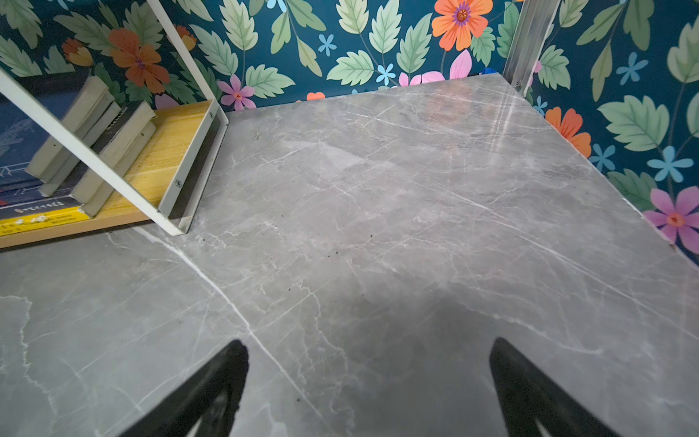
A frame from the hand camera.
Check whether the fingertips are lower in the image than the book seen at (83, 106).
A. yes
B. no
A
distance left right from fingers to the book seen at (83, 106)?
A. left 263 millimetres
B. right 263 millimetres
A
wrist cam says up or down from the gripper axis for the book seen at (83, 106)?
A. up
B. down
A
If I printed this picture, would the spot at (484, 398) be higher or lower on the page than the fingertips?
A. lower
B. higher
A
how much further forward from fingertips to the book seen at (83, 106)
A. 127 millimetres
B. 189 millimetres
B
